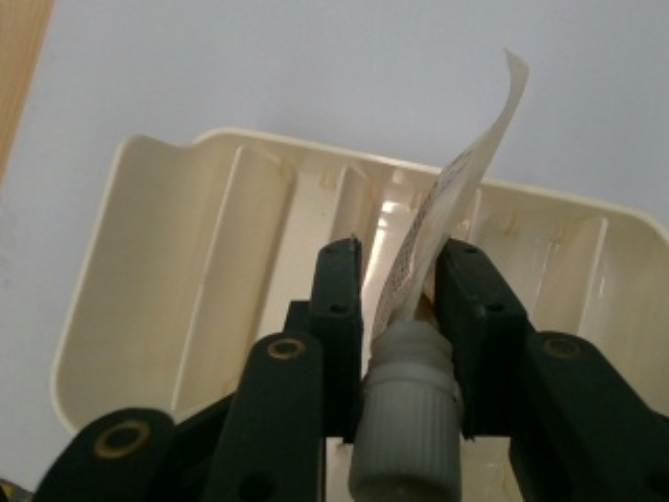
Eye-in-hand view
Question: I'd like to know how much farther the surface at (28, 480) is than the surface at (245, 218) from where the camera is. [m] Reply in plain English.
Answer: Relative to the camera, the surface at (28, 480) is deeper than the surface at (245, 218) by 0.067 m.

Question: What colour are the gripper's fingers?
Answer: The gripper's fingers are black.

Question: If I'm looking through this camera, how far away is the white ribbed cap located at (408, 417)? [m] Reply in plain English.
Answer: In this image, the depth of the white ribbed cap located at (408, 417) is roughly 0.076 m.

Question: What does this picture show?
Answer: It shows a gripper holding an item with a ribbed cap and a printed, curling strip above a divided plastic tray.

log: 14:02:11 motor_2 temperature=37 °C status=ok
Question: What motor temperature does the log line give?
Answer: 37 °C

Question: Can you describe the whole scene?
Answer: A black gripper reaches over a cream plastic tray with raised dividers, which rests on a pale surface. Between its jaws is something with a ribbed, whitish cap and a thin, curved piece with printing on it sticking out. A bit of wood-coloured surface shows in the top left corner.

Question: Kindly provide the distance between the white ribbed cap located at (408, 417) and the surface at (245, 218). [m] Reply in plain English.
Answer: The distance from the white ribbed cap located at (408, 417) to the surface at (245, 218) is 0.164 m.

